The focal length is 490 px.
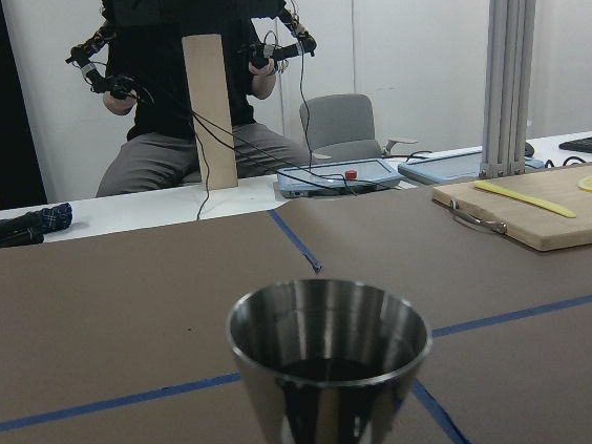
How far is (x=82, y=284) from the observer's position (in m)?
0.539

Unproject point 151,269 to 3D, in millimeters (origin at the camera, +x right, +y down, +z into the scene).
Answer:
(-169, 55, 567)

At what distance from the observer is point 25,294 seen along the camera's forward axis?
20.67 inches

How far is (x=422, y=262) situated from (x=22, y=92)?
7.456 feet

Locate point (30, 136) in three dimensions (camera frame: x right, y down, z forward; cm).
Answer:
(-120.9, -38.8, 219.8)

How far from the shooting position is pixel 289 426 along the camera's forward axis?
160 mm

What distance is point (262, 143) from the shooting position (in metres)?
1.592

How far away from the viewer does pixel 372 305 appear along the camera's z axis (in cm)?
19.4

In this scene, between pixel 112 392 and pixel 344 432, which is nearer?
pixel 344 432

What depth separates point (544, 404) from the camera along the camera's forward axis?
0.310 meters

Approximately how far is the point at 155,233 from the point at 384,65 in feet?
7.685

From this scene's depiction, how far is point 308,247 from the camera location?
0.595 m

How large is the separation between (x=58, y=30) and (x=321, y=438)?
2497 mm

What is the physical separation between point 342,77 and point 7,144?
169.6cm

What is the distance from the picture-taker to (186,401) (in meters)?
0.337

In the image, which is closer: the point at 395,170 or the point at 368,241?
the point at 368,241

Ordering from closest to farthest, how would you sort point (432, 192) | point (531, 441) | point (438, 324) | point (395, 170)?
1. point (531, 441)
2. point (438, 324)
3. point (432, 192)
4. point (395, 170)

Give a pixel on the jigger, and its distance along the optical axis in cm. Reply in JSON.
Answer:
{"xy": [326, 360], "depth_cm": 19.5}
